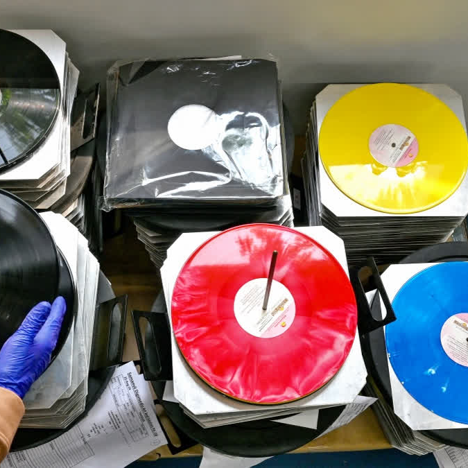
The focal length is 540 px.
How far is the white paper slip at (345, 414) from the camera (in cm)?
125.2
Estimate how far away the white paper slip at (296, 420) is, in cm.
110.9
